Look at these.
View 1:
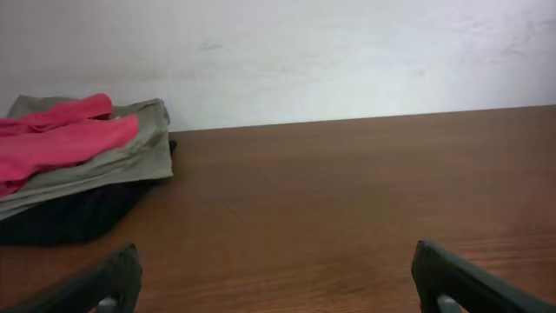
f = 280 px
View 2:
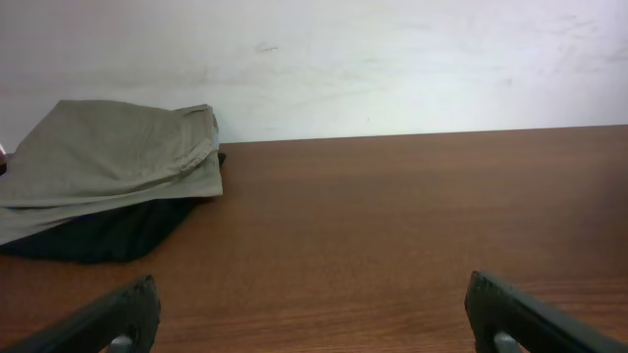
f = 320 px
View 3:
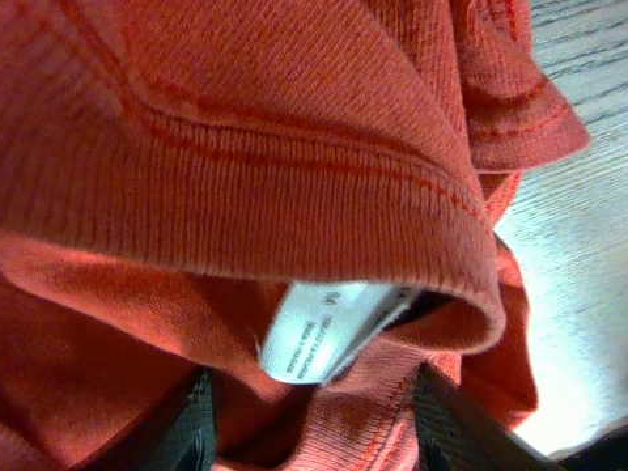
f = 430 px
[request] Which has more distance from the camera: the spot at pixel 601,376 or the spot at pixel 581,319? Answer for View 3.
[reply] The spot at pixel 601,376.
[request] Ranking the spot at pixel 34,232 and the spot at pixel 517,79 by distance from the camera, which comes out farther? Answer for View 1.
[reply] The spot at pixel 517,79.
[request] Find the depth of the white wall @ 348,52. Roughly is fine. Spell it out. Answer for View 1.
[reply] Fifty-nine centimetres.
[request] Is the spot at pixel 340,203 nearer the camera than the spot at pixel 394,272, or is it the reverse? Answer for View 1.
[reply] The spot at pixel 394,272.
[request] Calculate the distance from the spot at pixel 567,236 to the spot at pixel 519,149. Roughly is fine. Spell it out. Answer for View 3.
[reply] Eight centimetres.
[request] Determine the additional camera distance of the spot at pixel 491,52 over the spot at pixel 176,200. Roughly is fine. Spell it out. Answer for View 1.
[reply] Twenty-one centimetres.
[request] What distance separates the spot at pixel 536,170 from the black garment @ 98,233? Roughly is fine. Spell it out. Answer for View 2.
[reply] Sixty-three centimetres.
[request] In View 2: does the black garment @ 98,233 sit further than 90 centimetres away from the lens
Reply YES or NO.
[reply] NO.
